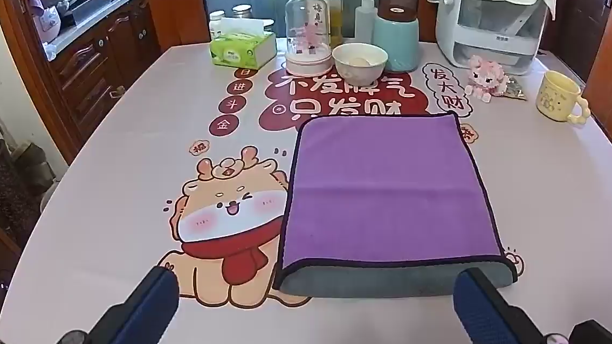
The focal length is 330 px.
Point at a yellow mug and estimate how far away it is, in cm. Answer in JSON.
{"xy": [558, 97], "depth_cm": 54.2}
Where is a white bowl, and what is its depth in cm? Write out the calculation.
Pixel: (360, 63)
Edges: (335, 64), (385, 64)
Span in the image = 385 - 335 = 50 px
Physical span ≈ 9.7 cm
Distance = focal length × physical span / span in the image = 330 × 9.7 / 50 = 64.0 cm
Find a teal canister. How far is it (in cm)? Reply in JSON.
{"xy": [396, 26], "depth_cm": 62.5}
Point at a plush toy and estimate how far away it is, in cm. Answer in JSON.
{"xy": [489, 80], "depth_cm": 60.1}
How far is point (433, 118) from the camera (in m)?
0.57
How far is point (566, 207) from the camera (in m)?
0.42
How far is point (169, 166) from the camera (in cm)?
51.8
